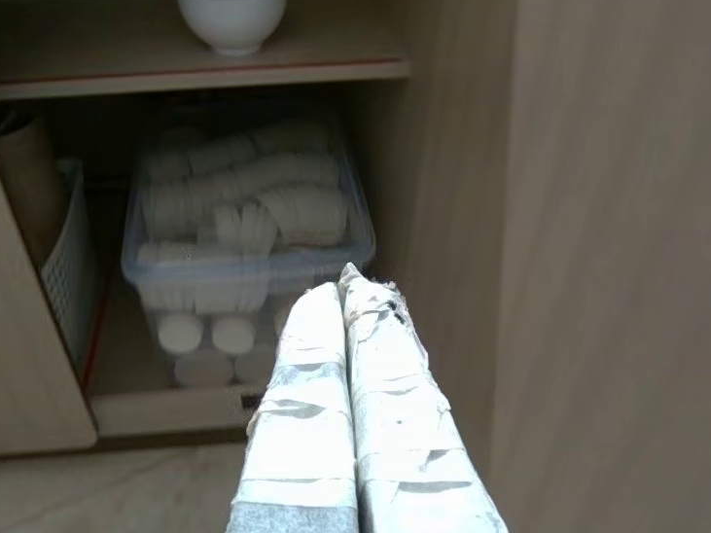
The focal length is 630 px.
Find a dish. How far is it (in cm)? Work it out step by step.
Position in the image: (231, 16)
Edge pixels: (184, 18), (281, 18)
Apparent size = 281 − 184 = 97 px
True size ≈ 9.7 cm
Depth = focal length × true size ÷ apparent size = 630 × 9.7 ÷ 97 = 63.0 cm
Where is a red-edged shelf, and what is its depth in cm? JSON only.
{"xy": [192, 73], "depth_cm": 62.6}
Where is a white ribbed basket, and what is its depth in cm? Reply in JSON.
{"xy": [73, 264], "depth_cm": 86.7}
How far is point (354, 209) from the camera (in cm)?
80.7
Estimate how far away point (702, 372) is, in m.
0.283
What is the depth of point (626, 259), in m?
0.324
